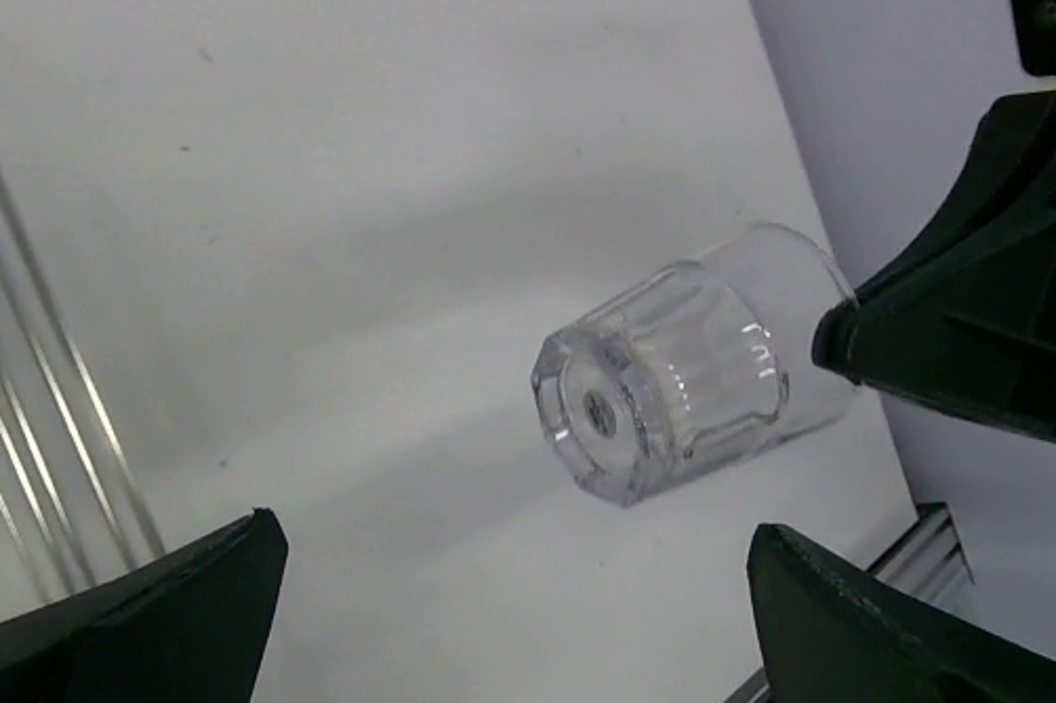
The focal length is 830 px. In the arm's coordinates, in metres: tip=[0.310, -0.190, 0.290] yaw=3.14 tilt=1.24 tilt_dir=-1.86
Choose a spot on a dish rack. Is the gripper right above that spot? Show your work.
Dish rack: pixel (5, 476)
Spot straight below the gripper: (137, 598)
Gap right in the image: about -0.057 m
Gap up in the image: about 0.046 m
Image right, in the arm's axes = (cos(yaw), sin(yaw)) = (cos(3.14), sin(3.14)) = (-1.000, 0.002)
Image up, in the arm's axes = (-sin(yaw), cos(yaw)) = (-0.002, -1.000)
Move = gap right * image right + gap up * image up = -0.057 * (-1.000, 0.002) + 0.046 * (-0.002, -1.000) = (0.057, -0.046) m
Goal = tip + move = (0.310, -0.190) + (0.057, -0.046) = (0.367, -0.236) m
Length of the move = sqrt(0.057^2 + (-0.046)^2) = 0.073 m
Lined up (within 0.02 m)? 0.073 >= 0.02, so no
